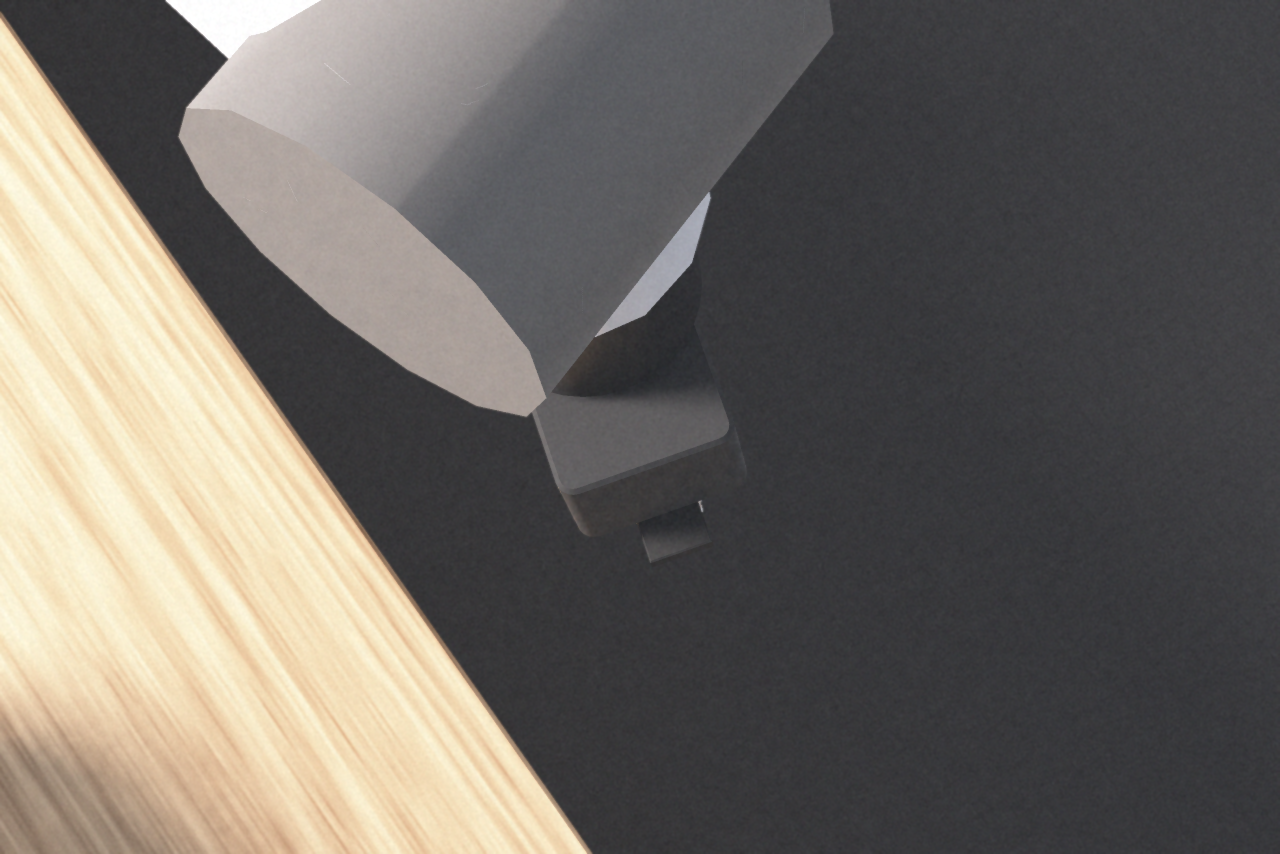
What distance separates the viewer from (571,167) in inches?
23.90

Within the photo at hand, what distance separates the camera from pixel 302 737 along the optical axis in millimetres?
1158

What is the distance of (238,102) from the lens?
0.61 meters

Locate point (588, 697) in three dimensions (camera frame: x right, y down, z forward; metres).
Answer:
(-0.034, 0.181, 1.909)

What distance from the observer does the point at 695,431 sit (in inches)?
30.43

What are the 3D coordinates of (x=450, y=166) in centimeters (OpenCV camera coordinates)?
(-4.0, -5.4, 59.6)

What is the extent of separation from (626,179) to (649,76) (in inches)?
0.89

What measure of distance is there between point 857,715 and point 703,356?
116.4 cm

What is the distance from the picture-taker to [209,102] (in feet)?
2.03

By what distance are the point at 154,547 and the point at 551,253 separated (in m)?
0.60

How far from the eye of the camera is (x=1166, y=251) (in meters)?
2.03

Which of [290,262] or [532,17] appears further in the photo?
[290,262]

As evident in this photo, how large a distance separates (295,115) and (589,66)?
63 millimetres

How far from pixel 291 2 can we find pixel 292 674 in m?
0.58

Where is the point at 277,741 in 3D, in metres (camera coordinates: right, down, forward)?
(-0.147, 0.127, 1.156)

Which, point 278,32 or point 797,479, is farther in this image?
point 797,479

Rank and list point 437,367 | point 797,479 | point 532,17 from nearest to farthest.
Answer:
point 532,17 → point 437,367 → point 797,479

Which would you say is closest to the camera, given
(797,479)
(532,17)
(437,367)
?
(532,17)

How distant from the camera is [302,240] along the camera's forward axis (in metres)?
0.65

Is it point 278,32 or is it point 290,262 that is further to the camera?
point 290,262

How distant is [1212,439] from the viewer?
1.99m

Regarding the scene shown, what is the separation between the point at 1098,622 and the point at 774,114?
1.408ft

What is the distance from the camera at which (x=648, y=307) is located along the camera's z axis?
709 millimetres
